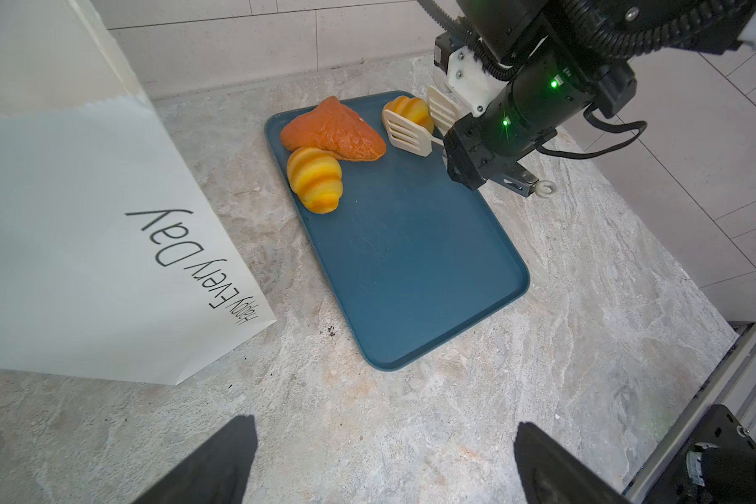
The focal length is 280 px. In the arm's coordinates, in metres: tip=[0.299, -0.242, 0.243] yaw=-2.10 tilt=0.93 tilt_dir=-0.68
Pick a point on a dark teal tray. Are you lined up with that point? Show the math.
Dark teal tray: at (423, 266)
Going straight down, the gripper lands at: (338, 419)
Offset right in the picture ≈ 0.103 m
Offset up in the picture ≈ 0.173 m
Picture right, in the arm's axes = (cos(yaw), sin(yaw)) = (cos(-2.10), sin(-2.10)) = (-0.505, -0.863)
Picture up, in the arm's axes = (-sin(yaw), cos(yaw)) = (0.863, -0.505)
Move = offset right × picture right + offset up × picture up = 0.103 × (-0.505, -0.863) + 0.173 × (0.863, -0.505) = (0.097, -0.176) m
Target = tip + move = (0.299, -0.242) + (0.097, -0.176) = (0.396, -0.418) m
Length of the move = √(0.097² + (-0.176)²) = 0.201 m
Lined up (within 0.02 m)? 0.201 ≥ 0.02, so no
